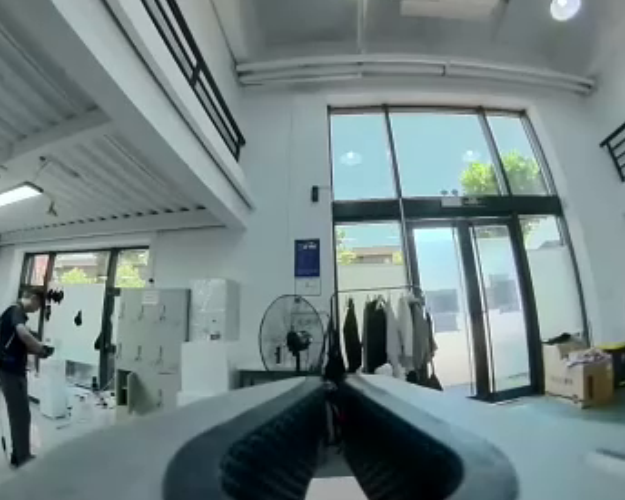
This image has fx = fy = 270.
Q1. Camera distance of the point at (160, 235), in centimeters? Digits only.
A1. 353

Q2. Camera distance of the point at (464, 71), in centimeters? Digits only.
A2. 344

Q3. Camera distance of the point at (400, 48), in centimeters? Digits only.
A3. 376

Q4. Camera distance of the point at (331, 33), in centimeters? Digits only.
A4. 388

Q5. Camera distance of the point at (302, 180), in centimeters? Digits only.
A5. 352

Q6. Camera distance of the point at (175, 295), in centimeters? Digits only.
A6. 281

